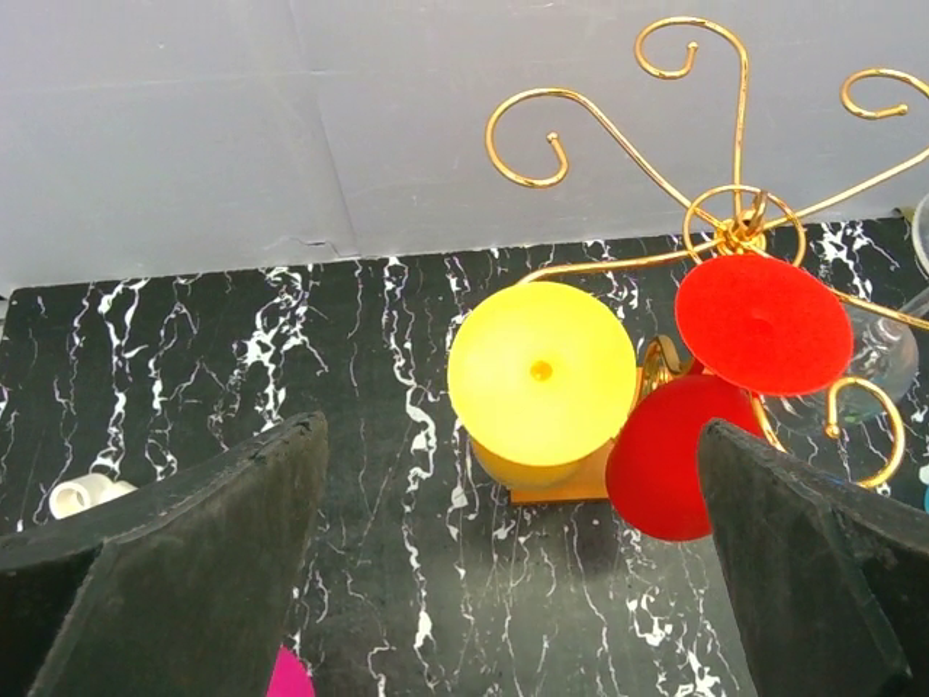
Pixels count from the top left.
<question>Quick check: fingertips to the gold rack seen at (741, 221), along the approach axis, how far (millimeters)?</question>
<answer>146</answer>
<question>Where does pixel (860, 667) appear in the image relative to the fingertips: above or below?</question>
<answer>below</answer>
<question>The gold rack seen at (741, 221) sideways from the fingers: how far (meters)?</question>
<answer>right: 0.102</answer>
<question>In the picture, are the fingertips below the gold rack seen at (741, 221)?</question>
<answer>yes</answer>
